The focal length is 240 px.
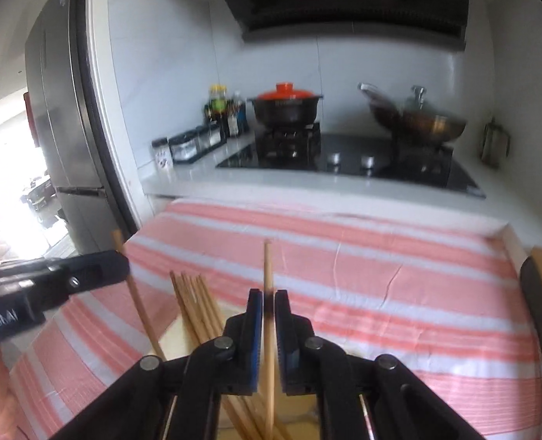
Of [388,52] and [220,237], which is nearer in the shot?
[220,237]

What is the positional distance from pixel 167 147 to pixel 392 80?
0.856 metres

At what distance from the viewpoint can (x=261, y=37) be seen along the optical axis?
73.1 cm

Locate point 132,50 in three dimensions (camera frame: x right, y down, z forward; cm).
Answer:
(-43.1, -54.6, 51.3)

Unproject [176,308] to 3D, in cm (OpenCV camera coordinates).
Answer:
(-14.4, 13.4, 32.5)

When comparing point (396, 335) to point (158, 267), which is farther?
point (158, 267)

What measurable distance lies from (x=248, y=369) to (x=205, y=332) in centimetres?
11.6

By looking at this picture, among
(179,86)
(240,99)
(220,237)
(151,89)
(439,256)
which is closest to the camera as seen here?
(439,256)

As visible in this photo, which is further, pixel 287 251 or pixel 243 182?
pixel 243 182

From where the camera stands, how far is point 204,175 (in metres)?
0.630

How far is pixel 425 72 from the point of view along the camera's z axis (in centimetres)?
64.0

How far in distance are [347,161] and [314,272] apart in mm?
375

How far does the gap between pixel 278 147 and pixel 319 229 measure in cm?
35.6

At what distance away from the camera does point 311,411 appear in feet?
0.606

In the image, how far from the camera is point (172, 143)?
69.8cm

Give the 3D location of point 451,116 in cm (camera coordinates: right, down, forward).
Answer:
(47.8, -28.4, 45.4)

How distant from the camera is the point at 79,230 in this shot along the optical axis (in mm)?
1090

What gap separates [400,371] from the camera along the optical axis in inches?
2.36

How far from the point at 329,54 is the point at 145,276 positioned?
96.9 cm

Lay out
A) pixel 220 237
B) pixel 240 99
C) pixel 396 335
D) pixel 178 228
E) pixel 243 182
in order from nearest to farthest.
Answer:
pixel 396 335, pixel 220 237, pixel 178 228, pixel 243 182, pixel 240 99

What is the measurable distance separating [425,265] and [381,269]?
0.280ft

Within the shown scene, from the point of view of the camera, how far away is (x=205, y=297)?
7.20 inches

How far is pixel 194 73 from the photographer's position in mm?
812
